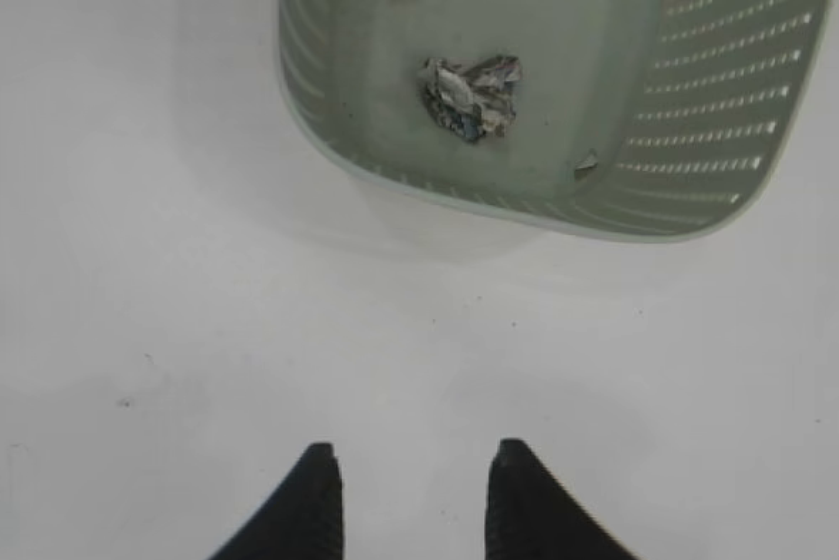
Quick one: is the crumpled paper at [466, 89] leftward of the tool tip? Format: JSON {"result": false}
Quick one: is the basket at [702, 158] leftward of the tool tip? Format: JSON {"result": false}
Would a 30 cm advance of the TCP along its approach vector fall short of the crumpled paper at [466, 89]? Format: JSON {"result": false}
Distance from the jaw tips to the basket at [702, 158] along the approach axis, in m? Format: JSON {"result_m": 0.134}
